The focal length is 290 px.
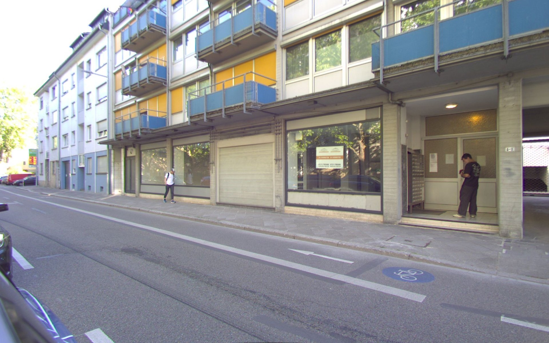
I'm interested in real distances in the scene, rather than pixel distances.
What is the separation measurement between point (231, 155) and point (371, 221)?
659 cm

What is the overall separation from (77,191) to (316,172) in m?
22.9

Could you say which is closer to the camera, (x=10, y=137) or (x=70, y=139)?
(x=70, y=139)

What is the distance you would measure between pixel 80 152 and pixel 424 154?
1129 inches

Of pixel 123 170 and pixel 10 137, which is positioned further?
pixel 10 137

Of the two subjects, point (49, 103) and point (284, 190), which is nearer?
point (284, 190)

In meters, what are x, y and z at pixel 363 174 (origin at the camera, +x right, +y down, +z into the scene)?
(6.39, 0.25, 19.53)

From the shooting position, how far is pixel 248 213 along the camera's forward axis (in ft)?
35.5

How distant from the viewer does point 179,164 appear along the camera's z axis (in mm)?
16082

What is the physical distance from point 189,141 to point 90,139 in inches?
580

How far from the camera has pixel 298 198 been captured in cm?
1011

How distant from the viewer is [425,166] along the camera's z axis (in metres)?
9.49

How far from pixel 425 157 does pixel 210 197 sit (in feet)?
29.5

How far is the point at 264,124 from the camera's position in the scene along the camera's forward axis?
428 inches

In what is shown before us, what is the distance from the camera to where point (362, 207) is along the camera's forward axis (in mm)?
8505

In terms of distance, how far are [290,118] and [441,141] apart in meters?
4.99

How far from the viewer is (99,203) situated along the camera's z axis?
16.7m

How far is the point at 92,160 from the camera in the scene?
80.1ft

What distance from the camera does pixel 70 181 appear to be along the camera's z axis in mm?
28596

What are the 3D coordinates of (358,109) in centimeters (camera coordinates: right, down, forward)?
(269, -180, 868)

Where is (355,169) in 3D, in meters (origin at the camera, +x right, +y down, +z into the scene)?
(4.46, -0.02, 14.91)

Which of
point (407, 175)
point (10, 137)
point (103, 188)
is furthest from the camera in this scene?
point (10, 137)

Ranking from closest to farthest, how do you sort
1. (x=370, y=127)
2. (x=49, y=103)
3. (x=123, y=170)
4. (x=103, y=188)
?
(x=370, y=127) → (x=123, y=170) → (x=103, y=188) → (x=49, y=103)
